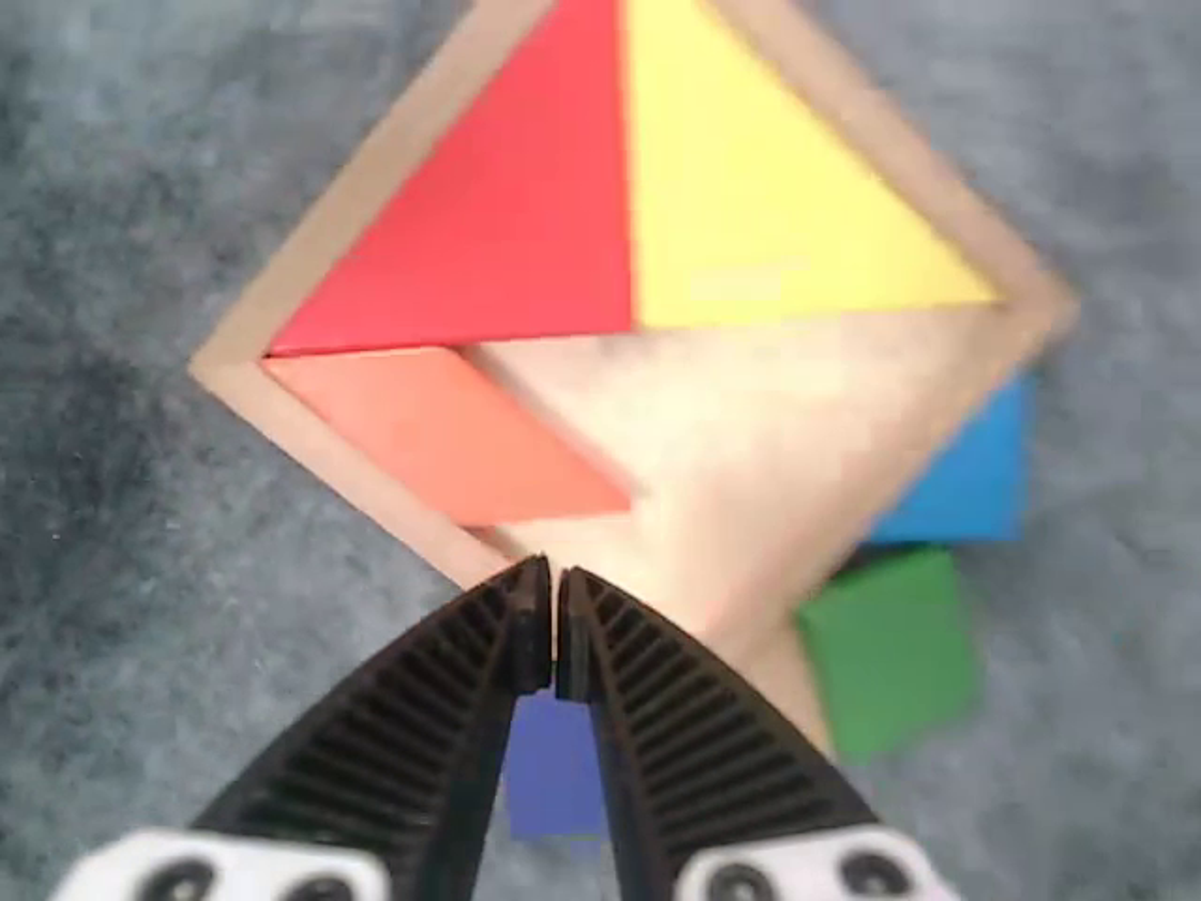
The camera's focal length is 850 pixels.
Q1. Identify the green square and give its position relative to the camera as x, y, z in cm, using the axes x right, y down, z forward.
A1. [6.1, 3.9, 17.8]

